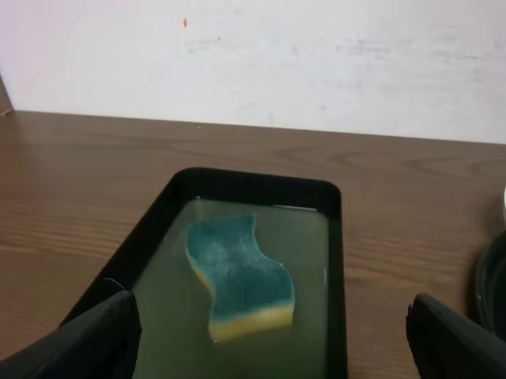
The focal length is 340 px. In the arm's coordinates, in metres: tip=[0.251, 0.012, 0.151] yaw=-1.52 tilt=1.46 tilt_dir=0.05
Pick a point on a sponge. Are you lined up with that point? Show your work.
Sponge: at (247, 280)
Where the gripper would land, going straight down: below the picture
Offset right in the picture ≈ -0.015 m
Offset up in the picture ≈ 0.129 m
Picture right, in the arm's axes = (cos(yaw), sin(yaw)) = (cos(-1.52), sin(-1.52)) = (0.051, -0.999)
Picture up, in the arm's axes = (-sin(yaw), cos(yaw)) = (0.999, 0.051)
Move = offset right × picture right + offset up × picture up = -0.015 × (0.051, -0.999) + 0.129 × (0.999, 0.051) = (0.128, 0.022) m
Goal = tip + move = (0.251, 0.012) + (0.128, 0.022) = (0.379, 0.034) m
Distance to move = √(0.128² + 0.022²) = 0.130 m
Lined up (within 0.02 m)? 0.130 ≥ 0.02, so no
